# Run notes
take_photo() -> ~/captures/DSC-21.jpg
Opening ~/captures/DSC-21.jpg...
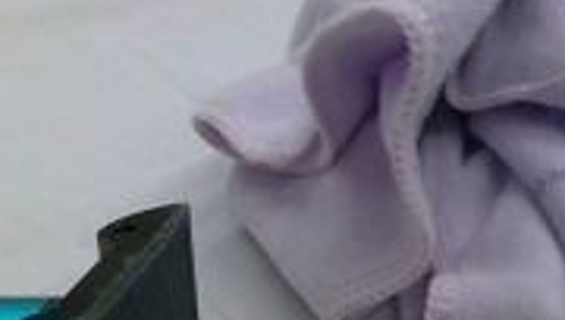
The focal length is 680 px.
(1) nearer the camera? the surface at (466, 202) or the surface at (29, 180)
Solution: the surface at (466, 202)
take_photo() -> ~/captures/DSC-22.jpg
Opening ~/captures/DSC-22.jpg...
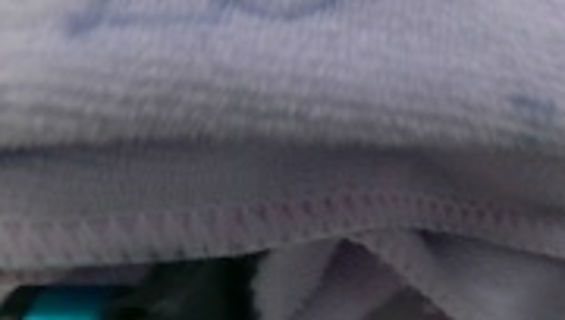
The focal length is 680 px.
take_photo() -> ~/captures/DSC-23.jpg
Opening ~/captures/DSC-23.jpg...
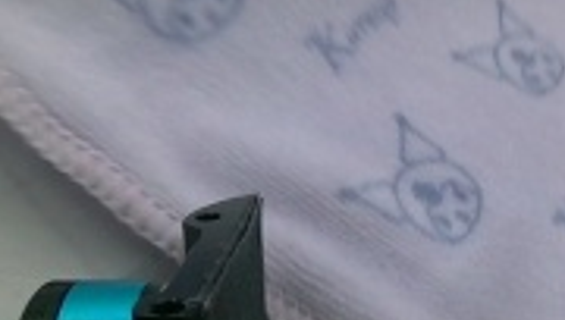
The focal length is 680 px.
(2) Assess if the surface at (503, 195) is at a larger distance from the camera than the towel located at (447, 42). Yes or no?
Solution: no
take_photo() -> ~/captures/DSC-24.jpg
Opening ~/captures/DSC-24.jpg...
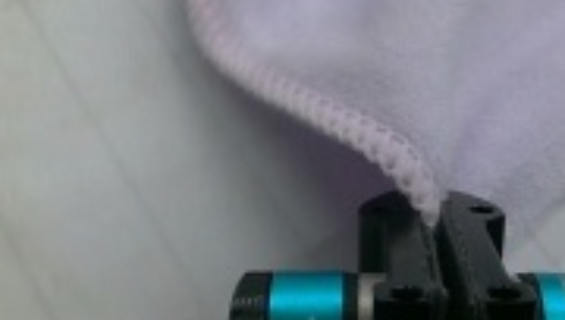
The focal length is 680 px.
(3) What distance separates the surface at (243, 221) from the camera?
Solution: 12 centimeters
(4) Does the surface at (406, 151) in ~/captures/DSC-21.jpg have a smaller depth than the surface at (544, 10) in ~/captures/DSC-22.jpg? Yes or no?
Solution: no
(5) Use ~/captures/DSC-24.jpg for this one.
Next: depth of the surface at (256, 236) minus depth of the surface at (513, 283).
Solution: 4 centimeters
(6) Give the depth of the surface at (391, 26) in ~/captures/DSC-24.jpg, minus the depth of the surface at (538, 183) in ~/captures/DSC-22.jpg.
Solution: 4 centimeters
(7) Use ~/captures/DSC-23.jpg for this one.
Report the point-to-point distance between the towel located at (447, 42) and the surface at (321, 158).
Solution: 6 centimeters
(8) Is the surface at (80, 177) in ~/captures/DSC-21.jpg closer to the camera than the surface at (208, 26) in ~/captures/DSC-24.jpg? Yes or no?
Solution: no
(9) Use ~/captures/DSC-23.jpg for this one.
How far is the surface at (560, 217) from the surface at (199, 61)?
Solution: 8 centimeters
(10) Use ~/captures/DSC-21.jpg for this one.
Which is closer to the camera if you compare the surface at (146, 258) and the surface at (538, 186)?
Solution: the surface at (146, 258)
